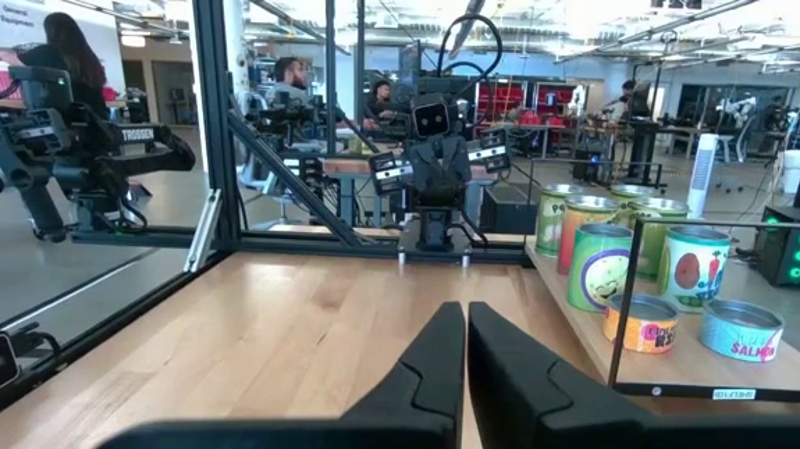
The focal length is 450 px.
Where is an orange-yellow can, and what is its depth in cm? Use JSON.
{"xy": [649, 335], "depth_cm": 40.3}
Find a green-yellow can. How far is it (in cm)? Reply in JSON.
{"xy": [547, 241], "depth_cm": 67.6}
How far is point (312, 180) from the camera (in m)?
2.145
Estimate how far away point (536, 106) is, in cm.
491.1
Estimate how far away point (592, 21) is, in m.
4.747
